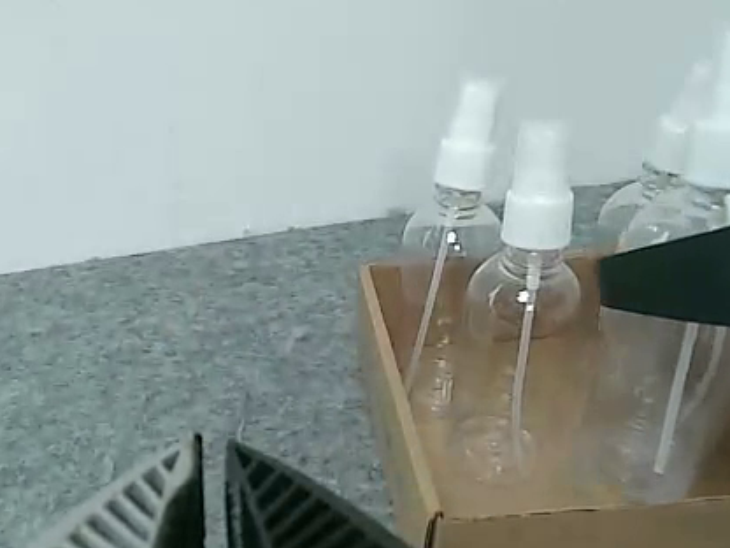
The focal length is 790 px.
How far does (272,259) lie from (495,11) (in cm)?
21.6

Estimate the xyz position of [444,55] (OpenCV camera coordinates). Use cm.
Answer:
(5.1, -14.1, 53.1)

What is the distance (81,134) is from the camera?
1.624 feet

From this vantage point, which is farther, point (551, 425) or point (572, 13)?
point (572, 13)

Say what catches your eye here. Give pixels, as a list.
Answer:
- bottles (518,297)

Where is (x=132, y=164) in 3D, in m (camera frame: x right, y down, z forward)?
(-0.153, -0.072, 0.514)

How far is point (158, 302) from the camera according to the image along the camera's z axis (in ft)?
1.374

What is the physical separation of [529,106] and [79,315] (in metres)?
0.337

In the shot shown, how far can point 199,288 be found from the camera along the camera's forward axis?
0.431 meters

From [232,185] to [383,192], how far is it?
4.28 inches

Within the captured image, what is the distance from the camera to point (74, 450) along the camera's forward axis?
33.2 cm

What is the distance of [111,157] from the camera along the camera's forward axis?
0.508 meters

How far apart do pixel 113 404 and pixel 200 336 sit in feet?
0.200

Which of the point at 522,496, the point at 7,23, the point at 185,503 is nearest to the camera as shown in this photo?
the point at 185,503

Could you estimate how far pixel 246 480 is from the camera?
117mm

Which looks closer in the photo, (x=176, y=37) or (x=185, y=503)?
(x=185, y=503)

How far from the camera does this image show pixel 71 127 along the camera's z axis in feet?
1.608

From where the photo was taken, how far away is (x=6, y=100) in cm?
47.1
